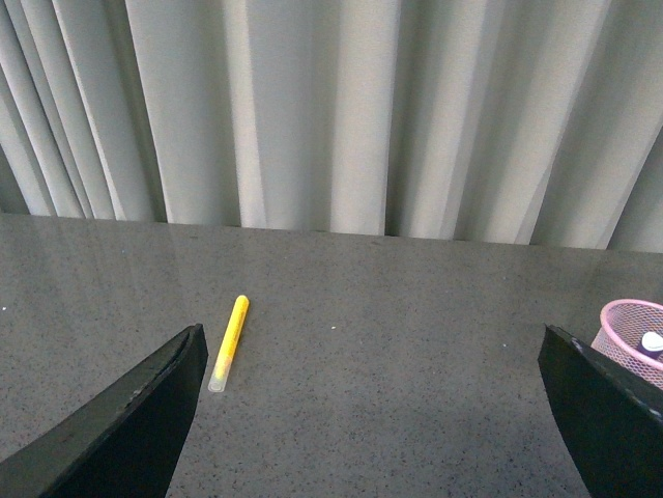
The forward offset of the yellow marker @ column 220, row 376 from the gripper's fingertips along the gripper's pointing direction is 0.212 m.
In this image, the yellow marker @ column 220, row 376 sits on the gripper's left.
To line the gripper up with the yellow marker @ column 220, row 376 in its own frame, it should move 0.117 m left and 0.233 m down.
